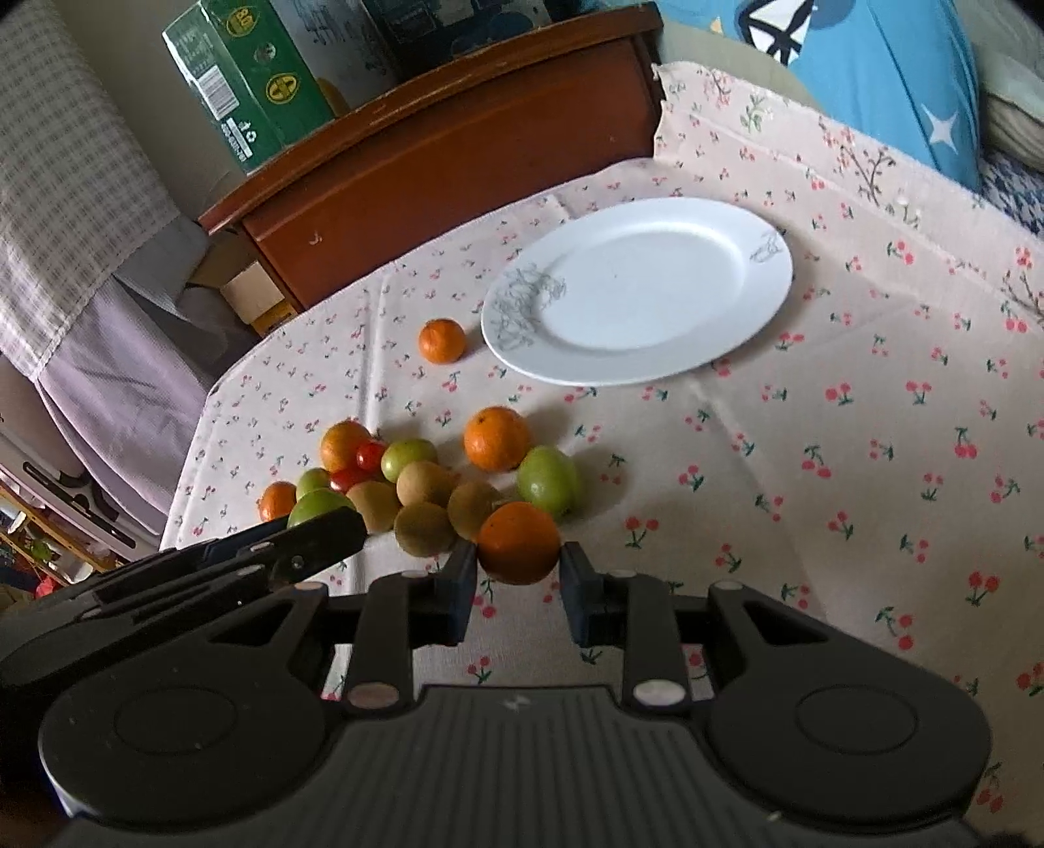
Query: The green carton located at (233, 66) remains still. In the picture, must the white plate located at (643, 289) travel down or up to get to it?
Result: up
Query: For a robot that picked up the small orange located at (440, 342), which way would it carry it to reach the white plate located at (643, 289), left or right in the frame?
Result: right
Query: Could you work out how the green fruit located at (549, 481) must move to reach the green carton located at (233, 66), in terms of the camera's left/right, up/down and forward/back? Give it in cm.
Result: left by 26.4 cm; up by 34.9 cm; forward by 8.2 cm
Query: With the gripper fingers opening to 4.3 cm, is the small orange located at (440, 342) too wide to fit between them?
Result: no
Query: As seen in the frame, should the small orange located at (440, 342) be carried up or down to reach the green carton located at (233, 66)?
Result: up
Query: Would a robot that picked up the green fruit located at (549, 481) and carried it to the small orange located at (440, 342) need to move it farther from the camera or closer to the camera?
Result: farther
